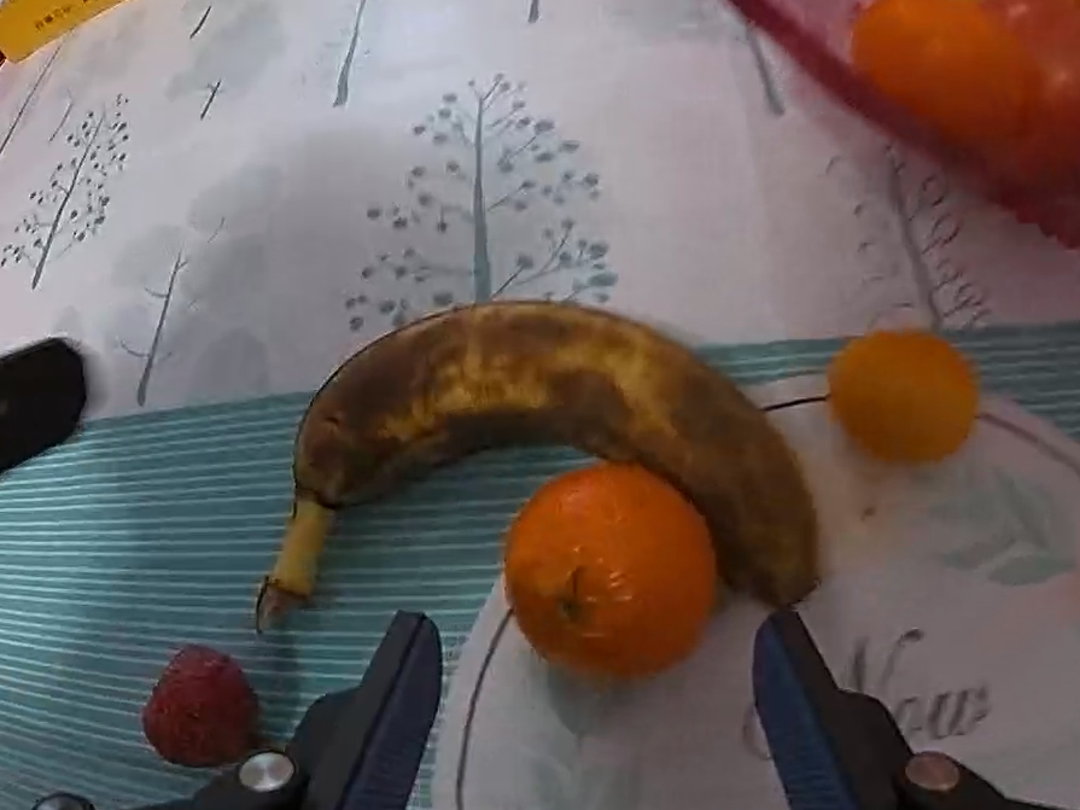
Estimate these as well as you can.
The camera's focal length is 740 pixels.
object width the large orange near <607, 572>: 1.7 inches.
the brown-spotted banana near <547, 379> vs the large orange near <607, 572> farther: The brown-spotted banana.
